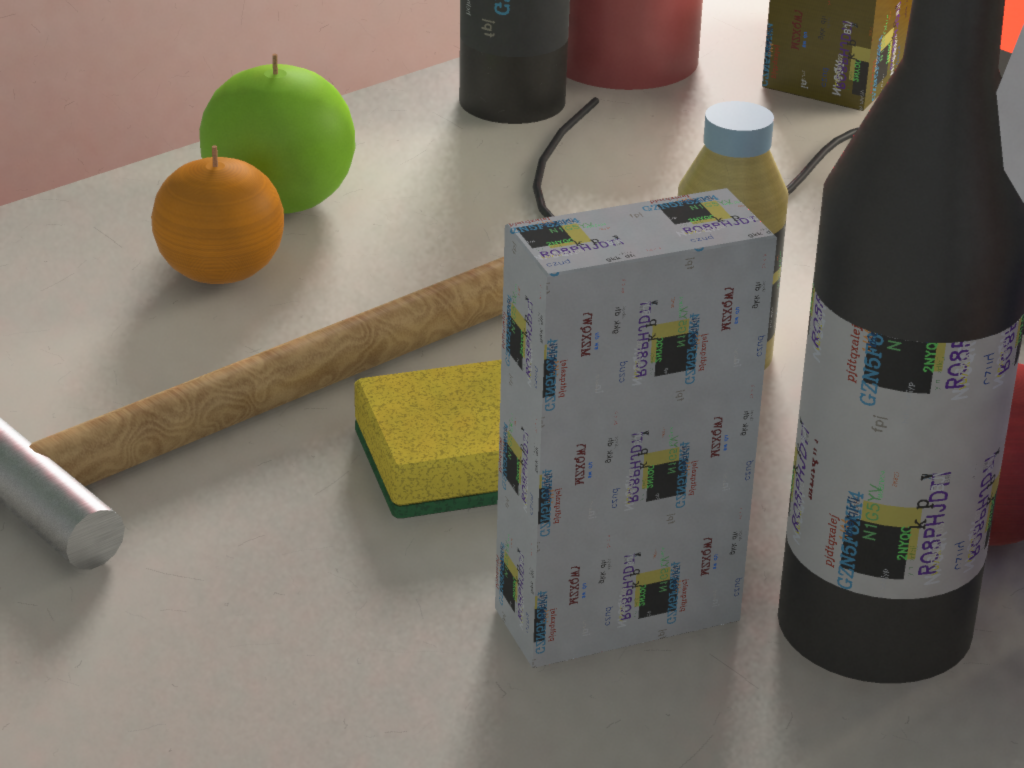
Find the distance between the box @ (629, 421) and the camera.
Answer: 83.2 cm
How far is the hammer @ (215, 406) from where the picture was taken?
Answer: 99.2 cm
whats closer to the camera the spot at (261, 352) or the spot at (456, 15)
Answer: the spot at (261, 352)
